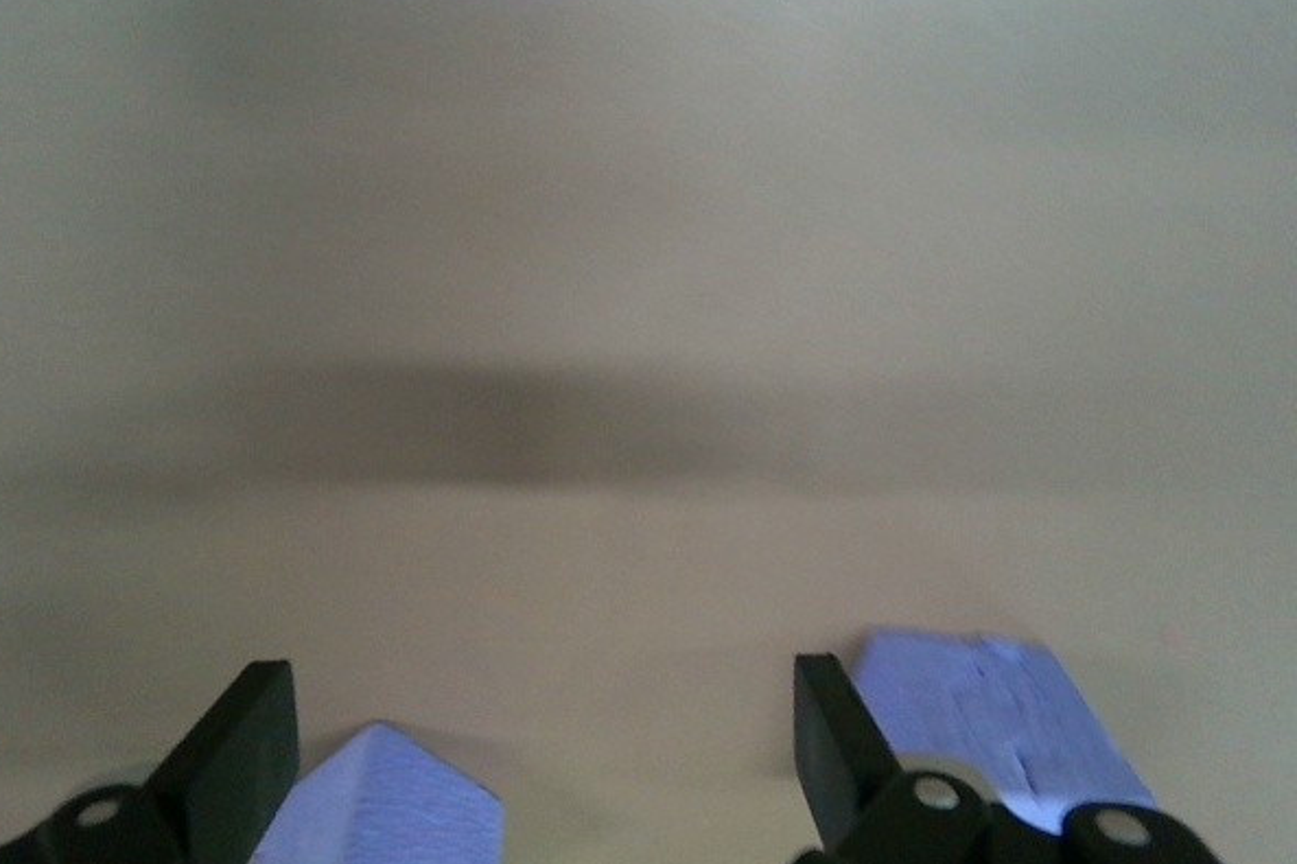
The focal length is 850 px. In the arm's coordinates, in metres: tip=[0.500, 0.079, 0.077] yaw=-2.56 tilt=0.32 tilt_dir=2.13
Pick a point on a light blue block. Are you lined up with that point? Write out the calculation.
Light blue block: pixel (998, 705)
Spot straight below the gripper: (561, 443)
Gap right in the image ≈ 0.134 m
Gap up in the image ≈ -0.086 m
Image right, in the arm's axes = (cos(yaw), sin(yaw)) = (cos(-2.56), sin(-2.56)) = (-0.836, -0.549)
Image up, in the arm's axes = (-sin(yaw), cos(yaw)) = (0.549, -0.836)
Move = gap right × image right + gap up × image up = 0.134 × (-0.836, -0.549) + (-0.086) × (0.549, -0.836) = (-0.159, -0.002) m
Goal = tip + move = (0.500, 0.079) + (-0.159, -0.002) = (0.341, 0.077) m
Distance to move = √((-0.159)² + (-0.002)²) = 0.159 m
Lined up (within 0.02 m)? 0.159 ≥ 0.02, so no
